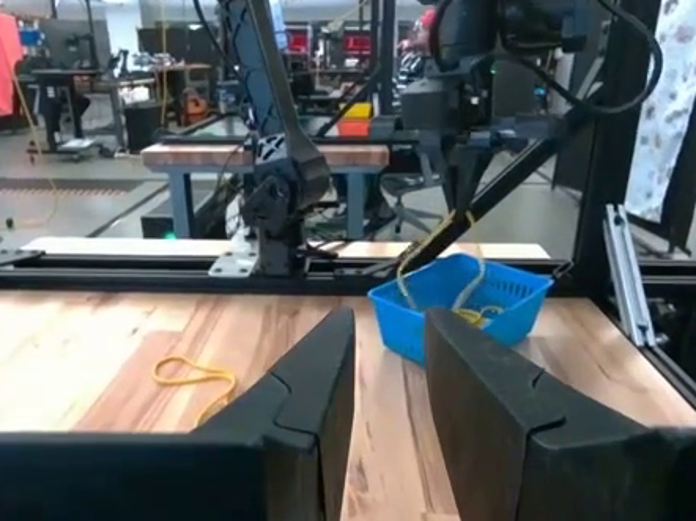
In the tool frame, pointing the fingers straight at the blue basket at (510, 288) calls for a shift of 16 cm to the right and 17 cm down.
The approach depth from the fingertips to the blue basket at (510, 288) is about 38 cm.
